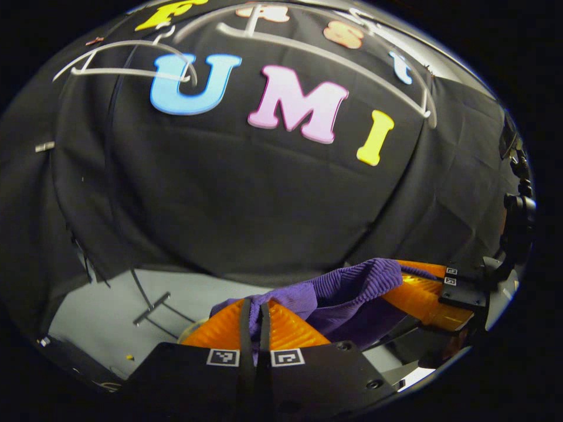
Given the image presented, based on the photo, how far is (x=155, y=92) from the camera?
412mm

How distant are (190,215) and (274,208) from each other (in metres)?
0.365

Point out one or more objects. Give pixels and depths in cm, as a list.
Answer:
- purple knit garment (342, 293): 16.4 cm

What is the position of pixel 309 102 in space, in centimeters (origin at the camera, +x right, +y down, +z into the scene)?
(12.0, -44.8, 57.9)

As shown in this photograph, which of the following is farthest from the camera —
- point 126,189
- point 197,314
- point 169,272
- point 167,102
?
point 169,272

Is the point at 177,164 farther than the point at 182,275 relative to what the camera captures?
No

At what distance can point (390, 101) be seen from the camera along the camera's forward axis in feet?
2.083

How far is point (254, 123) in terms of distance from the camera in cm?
58.4

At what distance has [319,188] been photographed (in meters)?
0.811

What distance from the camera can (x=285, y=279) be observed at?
1.074 m

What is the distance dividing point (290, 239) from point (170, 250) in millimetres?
620

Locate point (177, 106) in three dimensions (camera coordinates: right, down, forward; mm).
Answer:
(-341, -416, 478)

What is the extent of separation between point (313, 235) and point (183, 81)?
0.983m

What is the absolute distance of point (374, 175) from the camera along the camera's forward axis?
0.864 m

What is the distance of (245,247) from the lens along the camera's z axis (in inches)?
34.76

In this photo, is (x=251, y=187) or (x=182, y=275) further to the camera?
(x=182, y=275)

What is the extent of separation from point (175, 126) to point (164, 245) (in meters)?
0.637

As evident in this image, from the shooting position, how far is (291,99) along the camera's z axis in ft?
1.831
